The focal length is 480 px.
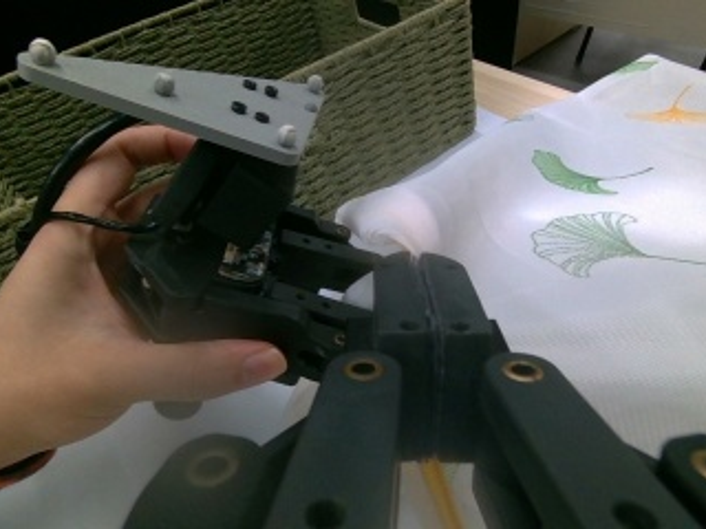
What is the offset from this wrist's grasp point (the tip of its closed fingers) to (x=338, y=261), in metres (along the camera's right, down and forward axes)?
(-0.020, -0.008, 0.098)

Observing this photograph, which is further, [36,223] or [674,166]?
[674,166]

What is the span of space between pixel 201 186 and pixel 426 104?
0.278m

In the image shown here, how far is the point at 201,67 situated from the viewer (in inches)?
20.61

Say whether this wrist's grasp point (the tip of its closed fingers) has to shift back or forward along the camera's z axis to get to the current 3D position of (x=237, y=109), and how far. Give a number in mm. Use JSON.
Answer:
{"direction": "forward", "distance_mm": 30}

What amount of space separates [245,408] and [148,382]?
0.138 meters

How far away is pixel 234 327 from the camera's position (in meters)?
0.167

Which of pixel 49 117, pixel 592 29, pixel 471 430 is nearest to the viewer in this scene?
pixel 471 430

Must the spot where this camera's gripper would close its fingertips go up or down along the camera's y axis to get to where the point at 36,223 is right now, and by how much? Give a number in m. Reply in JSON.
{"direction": "up", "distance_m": 0.021}

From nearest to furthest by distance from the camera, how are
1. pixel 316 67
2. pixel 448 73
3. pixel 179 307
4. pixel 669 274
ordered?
pixel 179 307
pixel 669 274
pixel 316 67
pixel 448 73

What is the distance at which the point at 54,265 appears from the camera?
0.537 ft

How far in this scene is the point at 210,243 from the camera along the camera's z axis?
6.67 inches

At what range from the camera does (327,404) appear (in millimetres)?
63

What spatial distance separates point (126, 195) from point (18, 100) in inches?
14.39

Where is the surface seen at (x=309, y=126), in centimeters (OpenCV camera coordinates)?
(-1.4, -4.4, 15.5)

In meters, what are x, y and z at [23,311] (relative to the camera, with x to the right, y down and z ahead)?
(-0.107, 0.015, 0.160)

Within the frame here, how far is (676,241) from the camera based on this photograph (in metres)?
0.275

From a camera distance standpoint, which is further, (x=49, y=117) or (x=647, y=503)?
(x=49, y=117)

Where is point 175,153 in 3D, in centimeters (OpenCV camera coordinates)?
(-7.1, -4.5, 19.4)

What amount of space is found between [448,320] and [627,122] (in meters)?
0.363

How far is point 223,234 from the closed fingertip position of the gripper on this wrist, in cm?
7.6

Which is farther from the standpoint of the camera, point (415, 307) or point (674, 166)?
point (674, 166)

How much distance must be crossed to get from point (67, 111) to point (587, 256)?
48.7 centimetres

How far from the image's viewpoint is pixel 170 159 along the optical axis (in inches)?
7.78

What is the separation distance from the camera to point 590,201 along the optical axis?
0.310 meters

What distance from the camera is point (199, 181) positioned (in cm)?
15.3

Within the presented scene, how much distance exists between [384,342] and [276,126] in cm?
9.0
